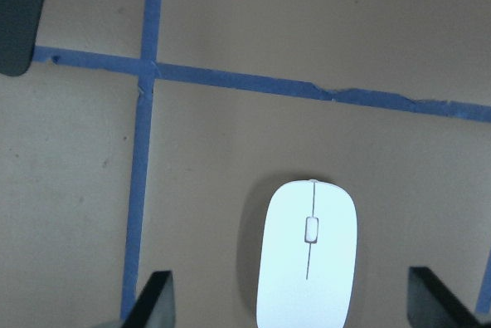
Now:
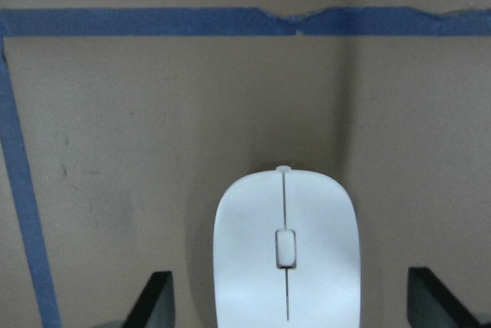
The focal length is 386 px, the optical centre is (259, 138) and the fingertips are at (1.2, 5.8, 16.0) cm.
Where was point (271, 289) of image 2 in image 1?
[299, 254]
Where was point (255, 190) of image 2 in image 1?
[296, 190]
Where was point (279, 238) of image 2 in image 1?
[308, 222]
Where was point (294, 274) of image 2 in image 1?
[315, 247]
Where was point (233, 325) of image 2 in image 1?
[270, 276]
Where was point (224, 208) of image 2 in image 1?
[275, 198]
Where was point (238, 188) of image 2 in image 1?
[285, 188]
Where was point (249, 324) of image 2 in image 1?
[281, 277]
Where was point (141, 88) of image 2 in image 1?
[232, 120]
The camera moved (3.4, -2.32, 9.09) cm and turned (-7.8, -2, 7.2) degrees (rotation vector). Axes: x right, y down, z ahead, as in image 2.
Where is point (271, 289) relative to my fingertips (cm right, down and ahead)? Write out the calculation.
Match in image 1: (299, 254)
Lens distortion: small
Corrected for the turn = (299, 254) rotated by (7.8, 2, -7.2) degrees = (322, 193)
Disparity in y = 193 - 289 = -96 px
Pixels from centre = 193 - 138 = 55 px
Depth = (focal length * move down - pixels from centre * move ahead) / disparity = (386 * (-2.32) - 55 * 9.09) / (-96) = (-895.52 - 499.95) / (-96) = -1395.47 / (-96) = 14.5 cm
Right of the camera = (x - centre x) * depth / focal length = (271 - 259) * 14.5 / 386 = 0.5 cm
Down from the camera = (y - centre y) * depth / focal length = (289 - 138) * 14.5 / 386 = 5.7 cm
Offset = (right, down, depth) - fingertips = (0.5, 5.7, 14.5) - (1.2, 5.8, 16.0) = (-0.7, -0.1, -1.5) cm
Is that point where the fingertips would close? yes
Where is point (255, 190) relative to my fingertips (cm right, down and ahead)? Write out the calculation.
Match in image 1: (296, 190)
Lens distortion: small
Corrected for the turn = (296, 190) rotated by (7.8, 2, -7.2) degrees = (312, 132)
Disparity in y = 132 - 190 = -58 px
Pixels from centre = 132 - 138 = -6 px
Depth = (focal length * move down - pixels from centre * move ahead) / disparity = (386 * (-2.32) - (-6) * 9.09) / (-58) = (-895.52 - (-54.54)) / (-58) = -840.98 / (-58) = 14.5 cm
Right of the camera = (x - centre x) * depth / focal length = (255 - 259) * 14.5 / 386 = -0.2 cm
Down from the camera = (y - centre y) * depth / focal length = (190 - 138) * 14.5 / 386 = 2.0 cm
Offset = (right, down, depth) - fingertips = (-0.2, 2.0, 14.5) - (1.2, 5.8, 16.0) = (-1.4, -3.8, -1.5) cm
Is that point where the fingertips would close? no
